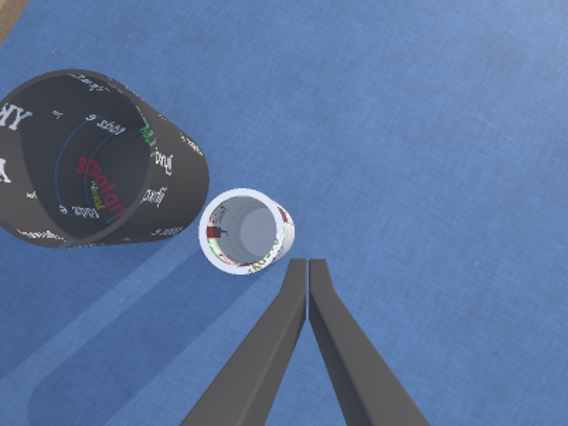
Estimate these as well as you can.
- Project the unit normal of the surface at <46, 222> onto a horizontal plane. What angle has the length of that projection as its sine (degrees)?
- 89°
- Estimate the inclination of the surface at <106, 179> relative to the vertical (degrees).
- 90°
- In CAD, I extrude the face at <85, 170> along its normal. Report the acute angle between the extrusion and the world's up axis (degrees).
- 88°
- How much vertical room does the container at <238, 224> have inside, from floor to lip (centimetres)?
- 8.2 cm
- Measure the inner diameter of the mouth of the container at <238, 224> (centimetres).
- 4.2 cm
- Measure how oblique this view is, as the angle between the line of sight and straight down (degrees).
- 7°
